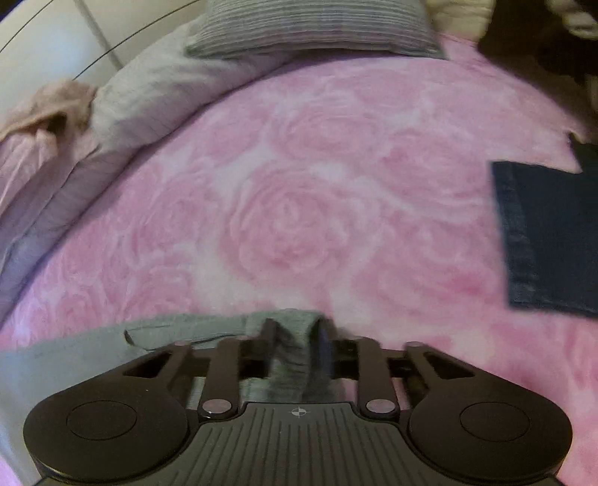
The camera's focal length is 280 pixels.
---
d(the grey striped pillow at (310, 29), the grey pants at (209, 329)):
17.0 in
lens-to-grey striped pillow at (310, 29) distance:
12.9 in
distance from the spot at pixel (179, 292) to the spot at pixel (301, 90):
12.2 in
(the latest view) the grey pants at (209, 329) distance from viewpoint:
6.9 in
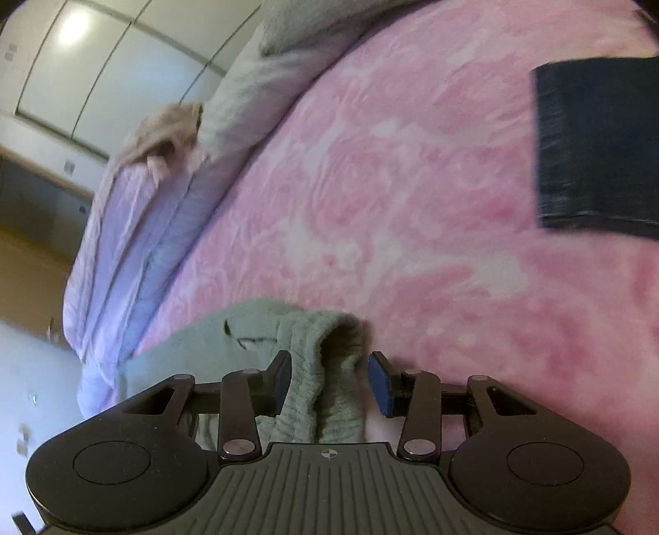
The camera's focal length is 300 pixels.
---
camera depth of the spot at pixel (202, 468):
1.9 in
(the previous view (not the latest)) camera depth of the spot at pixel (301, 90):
13.7 in
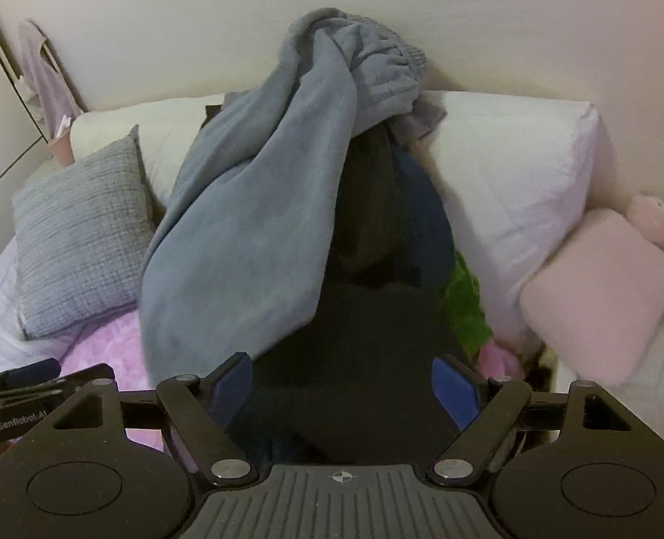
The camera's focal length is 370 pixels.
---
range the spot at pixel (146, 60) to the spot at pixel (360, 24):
27.1 in
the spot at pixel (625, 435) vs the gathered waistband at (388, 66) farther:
the gathered waistband at (388, 66)
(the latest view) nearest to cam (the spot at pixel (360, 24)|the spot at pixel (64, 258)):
the spot at pixel (360, 24)
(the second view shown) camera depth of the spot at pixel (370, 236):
8.5 in
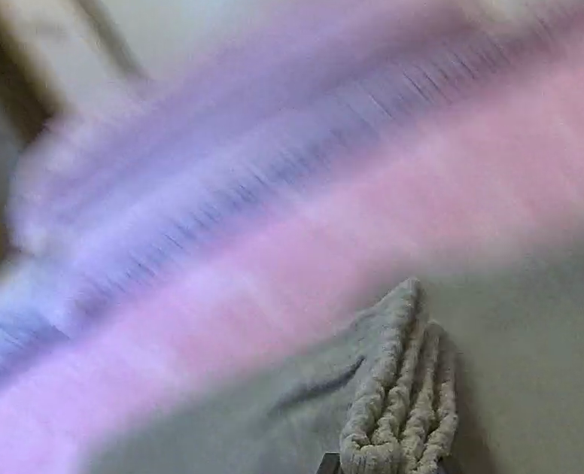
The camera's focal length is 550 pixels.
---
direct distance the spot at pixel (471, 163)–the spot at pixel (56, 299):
24.8 in
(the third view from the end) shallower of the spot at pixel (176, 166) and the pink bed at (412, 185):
the pink bed at (412, 185)
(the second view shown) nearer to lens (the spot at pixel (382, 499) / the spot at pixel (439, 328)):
the spot at pixel (382, 499)
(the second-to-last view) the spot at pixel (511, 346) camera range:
21.3 in
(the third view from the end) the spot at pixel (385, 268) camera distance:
7.7 in
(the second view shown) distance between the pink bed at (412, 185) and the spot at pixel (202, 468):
8.0 in
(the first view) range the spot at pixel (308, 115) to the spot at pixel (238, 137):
3.6 in
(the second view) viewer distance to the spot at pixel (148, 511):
1.3 in
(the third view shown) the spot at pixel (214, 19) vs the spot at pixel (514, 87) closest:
the spot at pixel (514, 87)
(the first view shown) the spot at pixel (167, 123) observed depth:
15.5 in
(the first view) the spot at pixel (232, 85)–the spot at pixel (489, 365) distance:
19.6 in
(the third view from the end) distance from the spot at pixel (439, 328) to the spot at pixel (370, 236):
3.6 in
